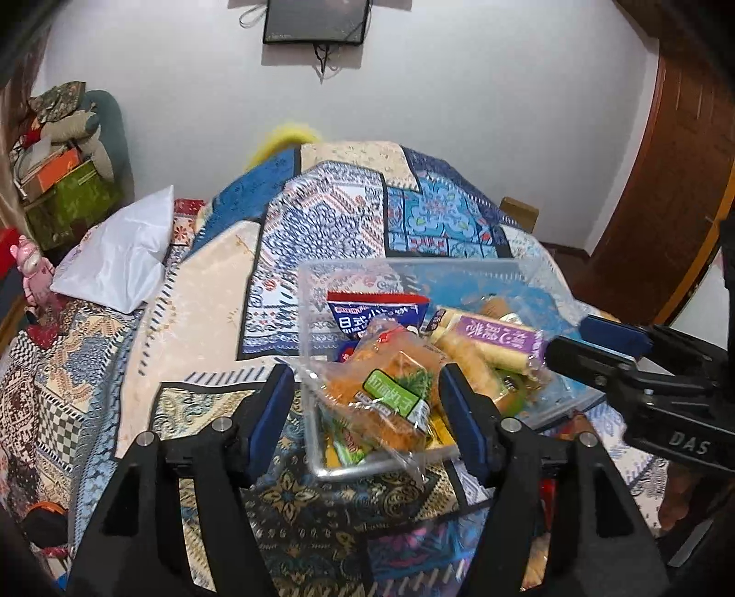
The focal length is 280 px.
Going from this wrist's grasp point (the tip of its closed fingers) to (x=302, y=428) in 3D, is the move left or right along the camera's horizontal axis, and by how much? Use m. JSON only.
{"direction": "left", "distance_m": 0.049}

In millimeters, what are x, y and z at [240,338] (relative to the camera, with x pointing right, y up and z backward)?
(-121, -39, -246)

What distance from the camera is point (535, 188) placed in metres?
1.366

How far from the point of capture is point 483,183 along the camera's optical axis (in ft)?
4.366

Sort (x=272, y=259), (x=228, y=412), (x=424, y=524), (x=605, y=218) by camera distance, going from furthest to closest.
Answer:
1. (x=605, y=218)
2. (x=272, y=259)
3. (x=228, y=412)
4. (x=424, y=524)

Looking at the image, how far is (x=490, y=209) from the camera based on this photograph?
0.514 m

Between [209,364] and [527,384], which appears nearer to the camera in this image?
[527,384]

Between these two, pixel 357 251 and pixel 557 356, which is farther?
pixel 357 251

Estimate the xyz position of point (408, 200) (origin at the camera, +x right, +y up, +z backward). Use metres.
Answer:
(0.062, 0.150, -0.422)

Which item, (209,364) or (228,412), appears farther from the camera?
(209,364)

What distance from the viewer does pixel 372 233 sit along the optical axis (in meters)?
0.388

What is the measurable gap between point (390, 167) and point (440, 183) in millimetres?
95

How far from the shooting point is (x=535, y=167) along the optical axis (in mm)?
1263

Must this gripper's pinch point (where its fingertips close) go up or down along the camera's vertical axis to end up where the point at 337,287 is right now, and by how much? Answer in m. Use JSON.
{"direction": "up", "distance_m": 0.044}

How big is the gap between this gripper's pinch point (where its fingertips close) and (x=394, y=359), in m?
0.016

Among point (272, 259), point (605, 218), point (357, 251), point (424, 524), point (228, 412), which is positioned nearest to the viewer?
point (424, 524)

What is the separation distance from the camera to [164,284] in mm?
267

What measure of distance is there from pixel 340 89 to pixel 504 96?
30.45 inches

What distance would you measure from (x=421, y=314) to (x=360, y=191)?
0.241 m

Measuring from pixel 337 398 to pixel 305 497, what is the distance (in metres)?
0.098

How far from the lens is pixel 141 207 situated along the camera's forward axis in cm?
55.5

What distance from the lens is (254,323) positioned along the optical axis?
258mm

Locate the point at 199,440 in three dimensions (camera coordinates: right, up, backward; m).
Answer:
(-0.049, -0.042, -0.063)

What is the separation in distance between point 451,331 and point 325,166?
0.316 meters

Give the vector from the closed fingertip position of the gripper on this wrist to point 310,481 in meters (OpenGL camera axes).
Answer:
(-0.040, -0.093, -0.032)

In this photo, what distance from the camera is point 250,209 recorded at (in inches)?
14.28

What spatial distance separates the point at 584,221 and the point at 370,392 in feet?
7.242
